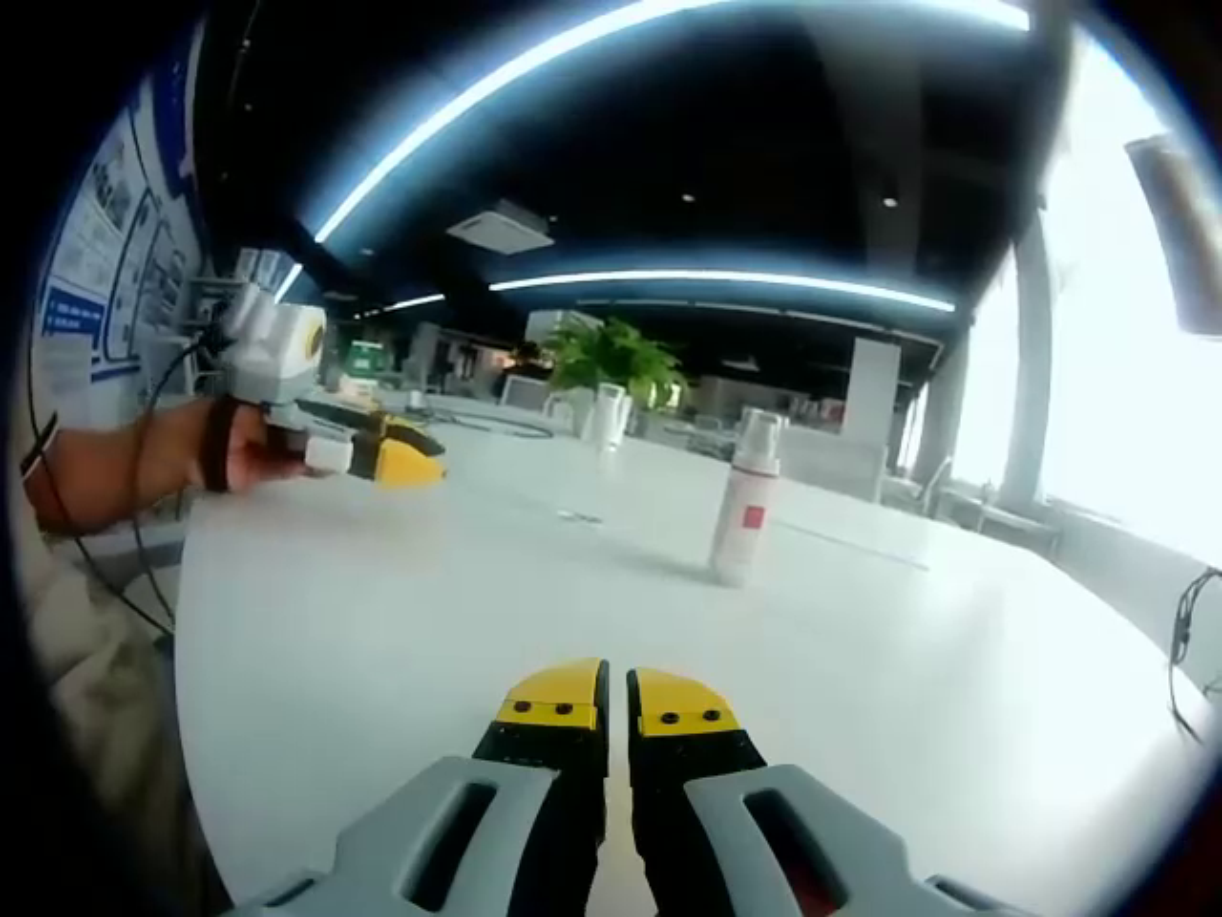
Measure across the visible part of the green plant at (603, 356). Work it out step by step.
True size ~ 34.4 cm
Edges: (546, 346), (679, 371)
Size in the image = sqrt((679 - 546)**2 + (371 - 346)**2) = 135 px
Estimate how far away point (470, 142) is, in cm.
211.2
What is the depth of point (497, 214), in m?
3.06
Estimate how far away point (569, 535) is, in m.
0.32
